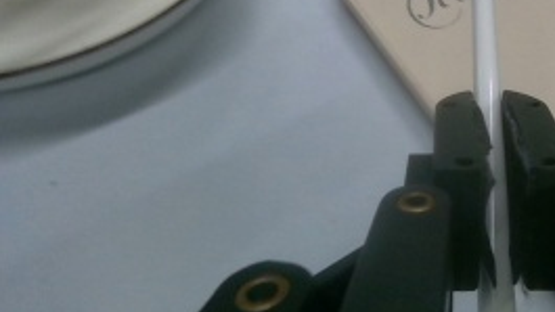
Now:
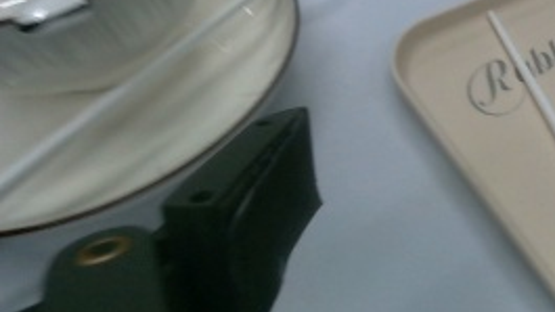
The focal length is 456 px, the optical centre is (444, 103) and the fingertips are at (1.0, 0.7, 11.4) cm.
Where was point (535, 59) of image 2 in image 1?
out of view
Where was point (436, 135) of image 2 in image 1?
[377, 39]
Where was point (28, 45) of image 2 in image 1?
out of view
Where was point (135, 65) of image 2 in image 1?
out of view
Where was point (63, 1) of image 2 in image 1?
out of view
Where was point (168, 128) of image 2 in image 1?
[93, 10]
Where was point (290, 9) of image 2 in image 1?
out of view
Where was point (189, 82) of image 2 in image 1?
out of view
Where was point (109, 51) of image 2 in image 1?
out of view
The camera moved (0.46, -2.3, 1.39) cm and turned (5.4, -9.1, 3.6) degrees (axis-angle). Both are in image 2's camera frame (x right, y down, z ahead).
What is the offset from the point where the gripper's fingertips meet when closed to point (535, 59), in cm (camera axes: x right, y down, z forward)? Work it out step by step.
Same point in image 1: out of view, so can't triangulate
Depth ~ 24.5 cm
Right of the camera = (x - centre x) * depth / focal length = (535 - 444) * 24.5 / 456 = 4.9 cm
Down from the camera = (y - centre y) * depth / focal length = (59 - 103) * 24.5 / 456 = -2.4 cm
Offset = (right, down, depth) - fingertips = (4.9, -2.4, 24.5) - (1.0, 0.7, 11.4) = (3.9, -3.1, 13.1) cm
Would the fingertips close on that exact spot? no
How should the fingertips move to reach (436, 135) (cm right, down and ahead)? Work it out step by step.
Same point in image 1: (377, 39)
Lens distortion: small
With the camera's turn undone = (377, 39) rotated by (-5.4, 9.1, -3.6) degrees = (448, 85)
Parallax in y = 85 - 135 = -50 px
Pixels from centre = 85 - 103 = -18 px
Depth = (focal length * move down - pixels from centre * move ahead) / parallax = (456 * (-2.3) - (-18) * 1.39) / (-50) = (-1048.8 - (-25.02)) / (-50) = -1023.78 / (-50) = 20.5 cm
Right of the camera = (x - centre x) * depth / focal length = (436 - 444) * 20.5 / 456 = -0.4 cm
Down from the camera = (y - centre y) * depth / focal length = (135 - 103) * 20.5 / 456 = 1.4 cm
Offset = (right, down, depth) - fingertips = (-0.4, 1.4, 20.5) - (1.0, 0.7, 11.4) = (-1.4, 0.7, 9.1) cm
Would the fingertips close on that exact spot? no
